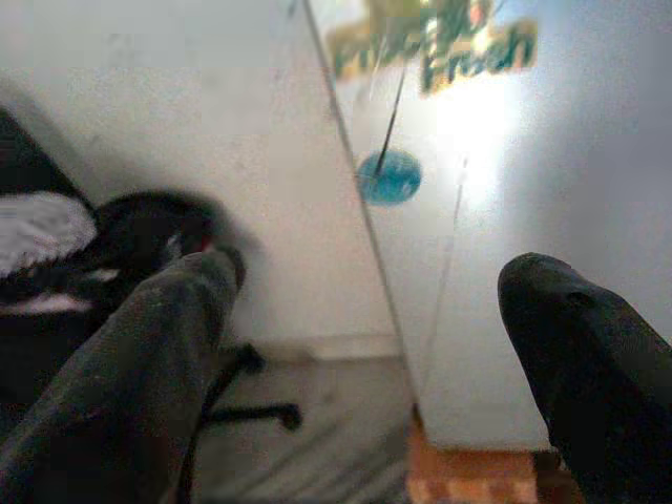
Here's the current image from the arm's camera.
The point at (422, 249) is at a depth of 53.1 cm.
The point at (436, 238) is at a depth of 52.0 cm.
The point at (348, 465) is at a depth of 90.0 cm.
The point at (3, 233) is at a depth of 81.1 cm.
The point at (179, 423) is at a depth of 6.8 cm.
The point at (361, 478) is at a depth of 86.5 cm.
